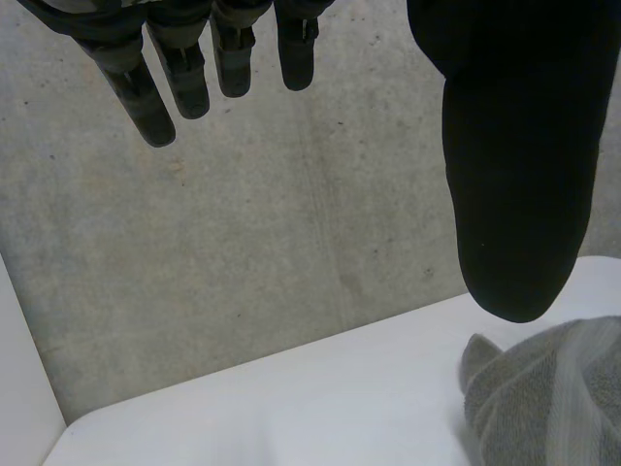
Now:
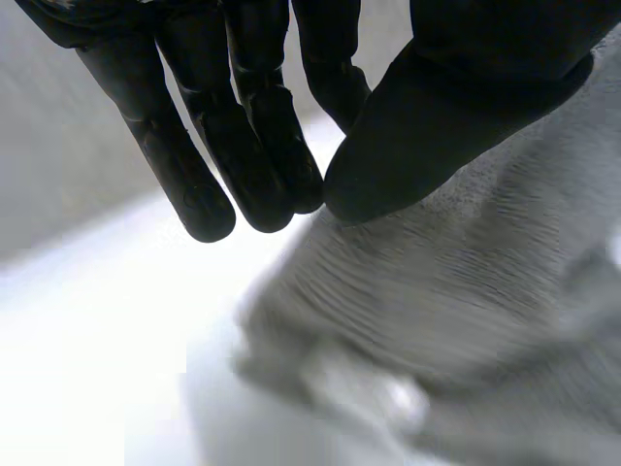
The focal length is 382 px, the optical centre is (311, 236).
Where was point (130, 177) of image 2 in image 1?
[252, 334]
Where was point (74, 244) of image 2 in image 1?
[196, 385]
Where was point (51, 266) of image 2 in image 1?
[176, 404]
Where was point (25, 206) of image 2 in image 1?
[171, 346]
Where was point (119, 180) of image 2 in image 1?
[243, 336]
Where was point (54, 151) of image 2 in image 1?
[203, 308]
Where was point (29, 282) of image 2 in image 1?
[158, 416]
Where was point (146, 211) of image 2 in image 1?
[257, 368]
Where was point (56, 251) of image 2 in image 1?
[182, 389]
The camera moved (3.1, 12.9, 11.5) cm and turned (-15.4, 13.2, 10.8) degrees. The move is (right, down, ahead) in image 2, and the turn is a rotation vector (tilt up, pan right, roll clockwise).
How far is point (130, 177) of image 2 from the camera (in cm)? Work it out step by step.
In image 1: (252, 334)
Lens distortion: small
Corrected for the turn = (252, 334) rotated by (15.4, -13.2, -10.8) degrees = (172, 250)
Disparity in y = 250 - 177 = 73 px
Pixels from centre = 250 - 236 = 14 px
Depth = (focal length × move down - pixels from centre × move ahead) / disparity = (382 × 12.9 - 14 × 11.5) / 73 = (4927.8 - 161) / 73 = 4766.8 / 73 = 65.3 cm
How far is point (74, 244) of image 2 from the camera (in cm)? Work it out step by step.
In image 1: (196, 385)
Lens distortion: small
Corrected for the turn = (196, 385) rotated by (15.4, -13.2, -10.8) degrees = (126, 311)
Disparity in y = 311 - 244 = 67 px
Pixels from centre = 311 - 236 = 75 px
Depth = (focal length × move down - pixels from centre × move ahead) / disparity = (382 × 12.9 - 75 × 11.5) / 67 = (4927.8 - 862.5) / 67 = 4065.3 / 67 = 60.7 cm
